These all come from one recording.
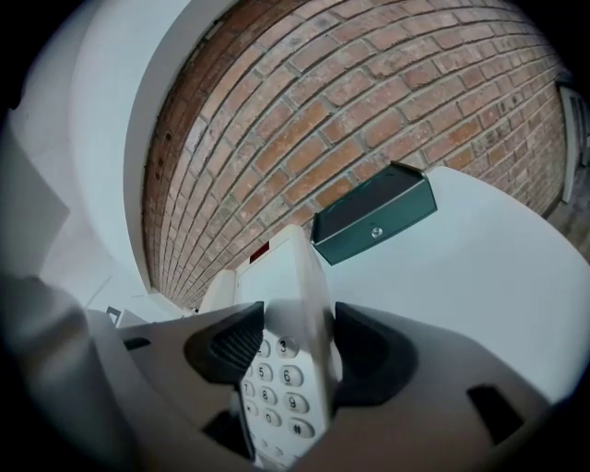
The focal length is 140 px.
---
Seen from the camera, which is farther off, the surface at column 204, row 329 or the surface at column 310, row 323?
The surface at column 310, row 323.
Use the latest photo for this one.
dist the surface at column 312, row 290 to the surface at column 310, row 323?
Around 0.022 meters.
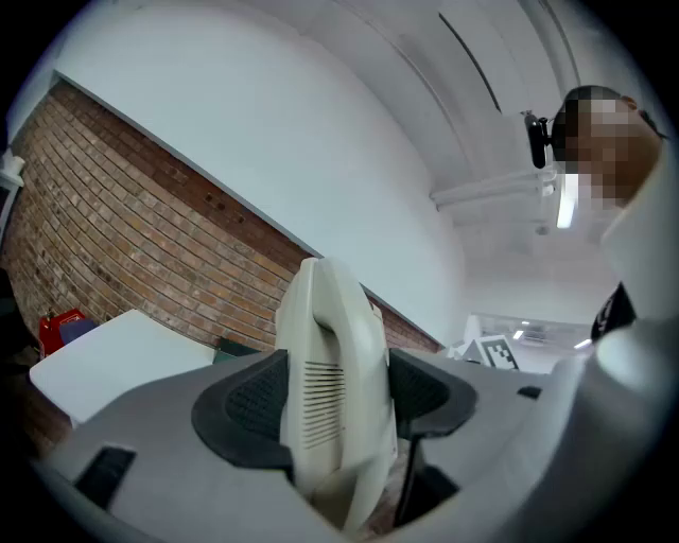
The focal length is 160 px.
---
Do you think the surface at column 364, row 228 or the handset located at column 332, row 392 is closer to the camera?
The handset located at column 332, row 392.
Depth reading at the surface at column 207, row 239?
Around 0.627 meters.
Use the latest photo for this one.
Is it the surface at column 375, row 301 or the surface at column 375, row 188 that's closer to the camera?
The surface at column 375, row 188.
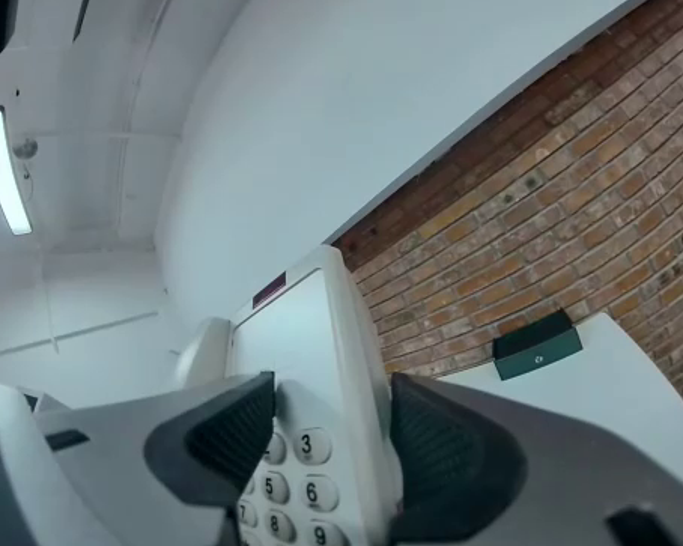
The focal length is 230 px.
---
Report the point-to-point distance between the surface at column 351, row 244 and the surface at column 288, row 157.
Around 0.466 meters.
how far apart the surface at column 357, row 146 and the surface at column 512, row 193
Around 0.520 meters.
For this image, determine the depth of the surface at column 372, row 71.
Around 0.609 meters.
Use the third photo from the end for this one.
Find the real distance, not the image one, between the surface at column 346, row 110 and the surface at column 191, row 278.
Around 1.247 meters.
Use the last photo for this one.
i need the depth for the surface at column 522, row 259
Around 0.614 meters.
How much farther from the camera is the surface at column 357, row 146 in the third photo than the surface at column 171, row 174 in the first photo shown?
0.294 meters.
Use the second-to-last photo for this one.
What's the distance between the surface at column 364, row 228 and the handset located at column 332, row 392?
Around 1.007 meters.
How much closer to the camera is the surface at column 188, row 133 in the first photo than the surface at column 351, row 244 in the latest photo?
0.651 meters.
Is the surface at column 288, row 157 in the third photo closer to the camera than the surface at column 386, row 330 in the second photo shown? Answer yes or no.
Yes.
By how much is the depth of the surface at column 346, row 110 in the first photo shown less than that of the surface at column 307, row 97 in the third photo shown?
0.533 meters.
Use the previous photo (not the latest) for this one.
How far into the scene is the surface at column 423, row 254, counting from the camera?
Around 1.503 meters.
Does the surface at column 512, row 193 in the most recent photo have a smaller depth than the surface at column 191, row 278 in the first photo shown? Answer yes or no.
Yes.
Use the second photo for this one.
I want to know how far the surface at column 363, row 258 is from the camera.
Around 1.007 meters.
